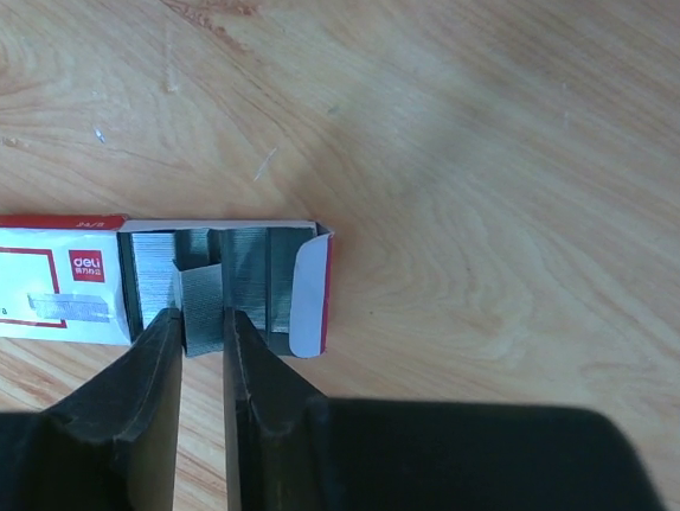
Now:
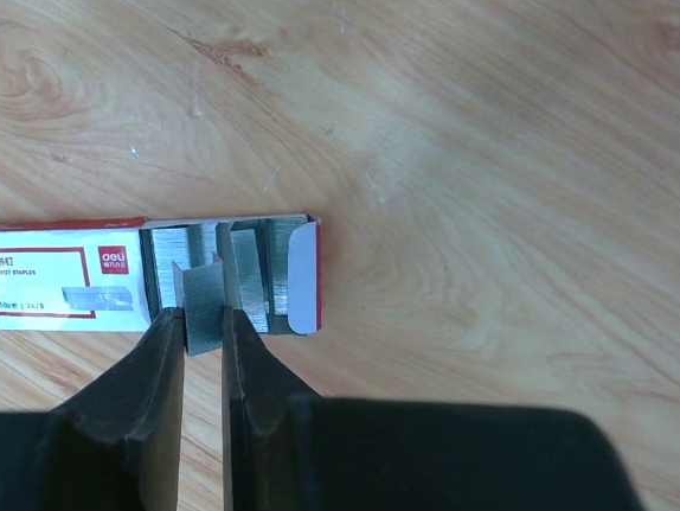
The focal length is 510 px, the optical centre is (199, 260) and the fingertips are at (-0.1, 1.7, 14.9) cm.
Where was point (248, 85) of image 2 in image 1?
[233, 53]
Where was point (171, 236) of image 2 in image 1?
[155, 242]
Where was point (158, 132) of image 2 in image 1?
[126, 111]
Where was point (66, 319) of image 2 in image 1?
[34, 327]
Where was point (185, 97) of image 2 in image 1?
[157, 68]
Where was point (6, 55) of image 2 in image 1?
out of view
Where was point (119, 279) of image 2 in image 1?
[93, 287]
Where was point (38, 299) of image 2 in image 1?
[0, 304]
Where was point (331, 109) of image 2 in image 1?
[336, 82]
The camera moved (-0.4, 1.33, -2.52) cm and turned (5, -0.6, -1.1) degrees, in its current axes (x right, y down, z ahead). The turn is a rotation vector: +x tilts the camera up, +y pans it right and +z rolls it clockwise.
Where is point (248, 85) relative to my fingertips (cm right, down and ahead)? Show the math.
Same point in image 1: (233, 53)
Lens distortion: small
With the camera's turn undone = (233, 53) rotated by (-5, 0.6, 1.1) degrees = (241, 104)
Disparity in y = 104 − 85 = 19 px
Pixels from centre = 104 − 260 = -156 px
Depth = (focal length × move down − pixels from centre × move ahead) / disparity = (510 × 1.33 − (-156) × (-2.52)) / 19 = (678.3 − 393.12) / 19 = 285.18 / 19 = 15.0 cm
Right of the camera = (x − centre x) × depth / focal length = (248 − 199) × 15.0 / 510 = 1.4 cm
Down from the camera = (y − centre y) × depth / focal length = (85 − 260) × 15.0 / 510 = -5.1 cm
Offset = (right, down, depth) − fingertips = (1.4, -5.1, 15.0) − (-0.1, 1.7, 14.9) = (1.5, -6.8, 0.1) cm
Would closing now pinch that exact spot? no
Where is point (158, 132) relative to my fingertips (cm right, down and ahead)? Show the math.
Same point in image 1: (126, 111)
Lens distortion: small
With the camera's turn undone = (126, 111) rotated by (-5, 0.6, 1.1) degrees = (135, 157)
Disparity in y = 157 − 132 = 25 px
Pixels from centre = 157 − 260 = -103 px
Depth = (focal length × move down − pixels from centre × move ahead) / disparity = (510 × 1.33 − (-103) × (-2.52)) / 25 = (678.3 − 259.56) / 25 = 418.74 / 25 = 16.7 cm
Right of the camera = (x − centre x) × depth / focal length = (158 − 199) × 16.7 / 510 = -1.3 cm
Down from the camera = (y − centre y) × depth / focal length = (132 − 260) × 16.7 / 510 = -4.2 cm
Offset = (right, down, depth) − fingertips = (-1.3, -4.2, 16.7) − (-0.1, 1.7, 14.9) = (-1.2, -5.9, 1.8) cm
Would closing now pinch that exact spot? no
